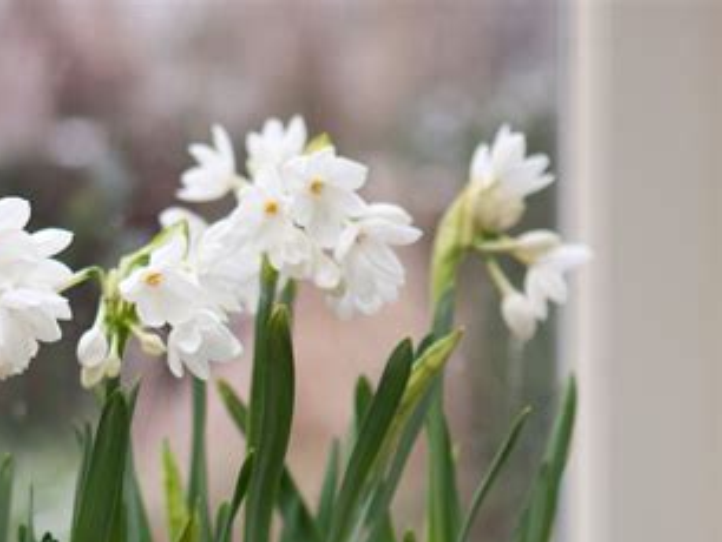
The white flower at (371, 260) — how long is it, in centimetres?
I make the white flower at (371, 260) about 4.0 cm.
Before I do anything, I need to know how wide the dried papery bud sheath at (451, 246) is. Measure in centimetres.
Maybe 1.3 cm.
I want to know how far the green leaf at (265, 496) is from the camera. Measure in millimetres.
That's 692 mm.
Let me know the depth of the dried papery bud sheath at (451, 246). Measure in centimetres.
Around 75.8 cm.
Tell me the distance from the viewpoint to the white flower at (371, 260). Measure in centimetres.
69.0 cm, roughly.
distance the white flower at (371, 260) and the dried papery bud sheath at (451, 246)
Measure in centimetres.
7.8 cm
